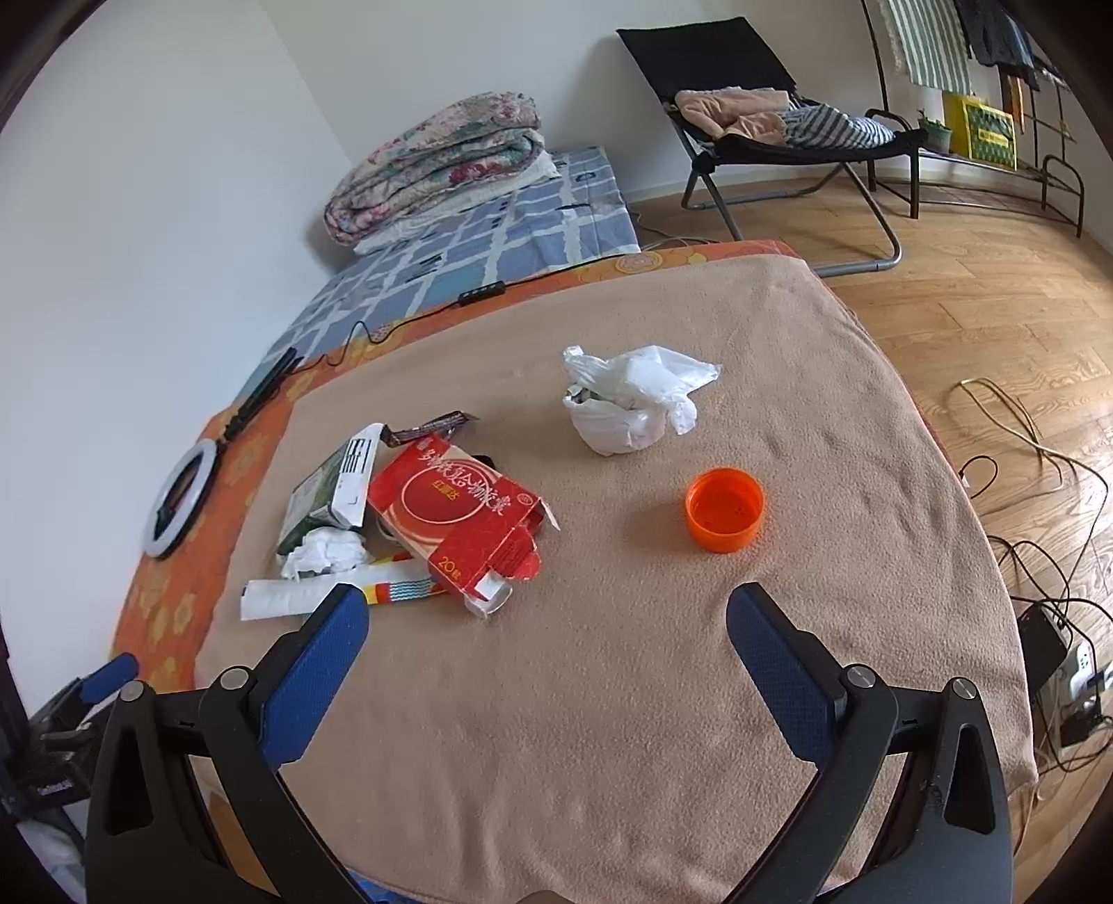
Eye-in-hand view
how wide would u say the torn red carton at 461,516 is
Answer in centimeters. 7.7
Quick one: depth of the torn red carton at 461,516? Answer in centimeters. 27.3
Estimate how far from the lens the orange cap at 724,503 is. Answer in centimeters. 24.3
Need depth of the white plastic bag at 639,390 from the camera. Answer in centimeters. 25.7
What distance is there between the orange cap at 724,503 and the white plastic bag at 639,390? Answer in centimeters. 8.7
